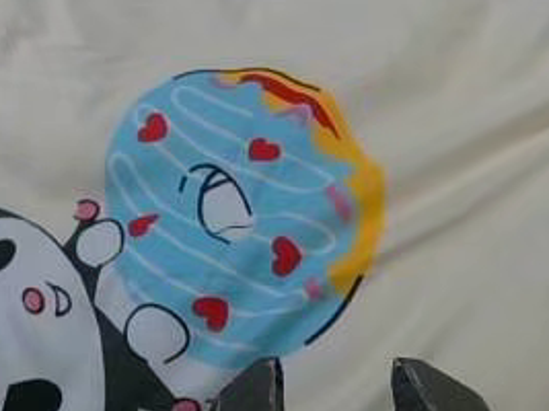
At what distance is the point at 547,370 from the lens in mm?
303

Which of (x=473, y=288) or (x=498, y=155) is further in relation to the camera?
(x=498, y=155)

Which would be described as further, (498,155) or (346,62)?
(346,62)

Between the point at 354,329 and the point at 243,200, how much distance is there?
7.2cm

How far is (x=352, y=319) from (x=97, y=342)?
0.325ft

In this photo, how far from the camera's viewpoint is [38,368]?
326mm

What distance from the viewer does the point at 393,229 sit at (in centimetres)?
33.7

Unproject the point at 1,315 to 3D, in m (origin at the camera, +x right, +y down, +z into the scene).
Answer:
(-0.109, 0.045, 0.335)

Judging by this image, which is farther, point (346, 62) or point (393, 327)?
point (346, 62)

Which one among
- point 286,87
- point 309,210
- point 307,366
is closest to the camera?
point 307,366

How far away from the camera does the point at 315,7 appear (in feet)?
1.333

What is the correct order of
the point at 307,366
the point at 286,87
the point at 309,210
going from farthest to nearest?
the point at 286,87 > the point at 309,210 > the point at 307,366

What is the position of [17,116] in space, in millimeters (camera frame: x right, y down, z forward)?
(-114, -38, 381)

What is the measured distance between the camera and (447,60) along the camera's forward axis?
0.381 metres

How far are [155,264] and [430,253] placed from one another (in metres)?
0.108

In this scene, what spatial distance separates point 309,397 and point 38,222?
135 millimetres

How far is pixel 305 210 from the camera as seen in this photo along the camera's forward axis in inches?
13.52

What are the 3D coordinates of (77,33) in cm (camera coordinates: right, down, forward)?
(-9.2, -7.8, 40.3)

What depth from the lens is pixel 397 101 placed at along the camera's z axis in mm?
372

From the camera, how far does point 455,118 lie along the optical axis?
0.364 meters

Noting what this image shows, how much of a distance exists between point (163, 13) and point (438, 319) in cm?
19.8

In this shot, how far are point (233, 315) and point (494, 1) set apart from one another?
0.193m

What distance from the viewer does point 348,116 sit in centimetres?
36.9
